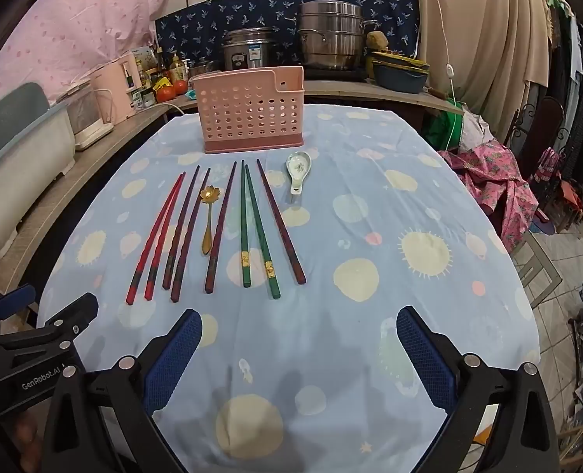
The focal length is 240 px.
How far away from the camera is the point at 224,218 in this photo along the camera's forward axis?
0.950 feet

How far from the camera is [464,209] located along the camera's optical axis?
29.0 cm

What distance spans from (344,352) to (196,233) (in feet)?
0.69

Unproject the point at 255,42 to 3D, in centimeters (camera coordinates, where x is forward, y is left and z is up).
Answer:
(77.5, 16.1, 83.0)

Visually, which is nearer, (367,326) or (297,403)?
(297,403)

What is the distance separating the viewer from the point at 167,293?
0.716 ft

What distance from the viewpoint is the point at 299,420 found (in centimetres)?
14.0

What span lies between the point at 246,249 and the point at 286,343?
0.11m

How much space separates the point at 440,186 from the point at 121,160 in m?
0.70

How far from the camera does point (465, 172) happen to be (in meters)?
0.76

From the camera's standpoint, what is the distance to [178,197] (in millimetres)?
326

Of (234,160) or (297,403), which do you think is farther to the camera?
(234,160)

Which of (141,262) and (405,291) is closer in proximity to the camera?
(405,291)

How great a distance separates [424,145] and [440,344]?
493 millimetres

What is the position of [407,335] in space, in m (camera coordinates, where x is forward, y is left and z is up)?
(0.097, -0.054, -0.046)

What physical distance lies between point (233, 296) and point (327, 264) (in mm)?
96

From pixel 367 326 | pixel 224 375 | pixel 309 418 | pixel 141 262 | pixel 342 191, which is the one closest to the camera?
pixel 309 418

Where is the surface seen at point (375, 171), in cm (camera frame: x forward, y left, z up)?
(34.9, -12.9, 10.2)

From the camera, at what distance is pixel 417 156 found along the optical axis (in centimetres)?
39.5

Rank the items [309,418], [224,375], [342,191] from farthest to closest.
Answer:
[342,191]
[224,375]
[309,418]

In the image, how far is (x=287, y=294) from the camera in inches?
8.52

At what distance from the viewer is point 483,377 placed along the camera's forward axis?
4.9 centimetres

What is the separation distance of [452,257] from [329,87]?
738 mm
